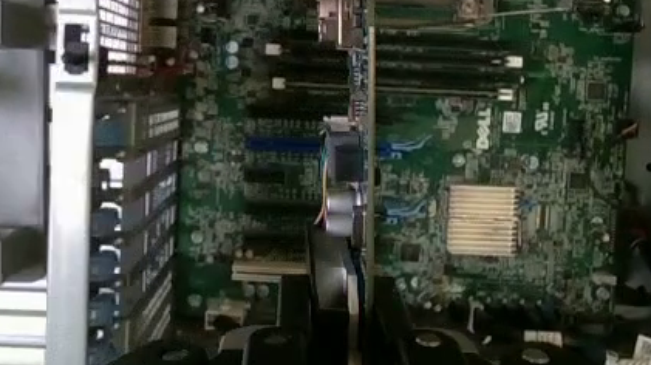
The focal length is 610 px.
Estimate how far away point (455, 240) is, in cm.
38.3
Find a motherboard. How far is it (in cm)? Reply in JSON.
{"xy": [501, 124], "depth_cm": 38.5}
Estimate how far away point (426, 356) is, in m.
0.101
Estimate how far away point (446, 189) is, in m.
0.387
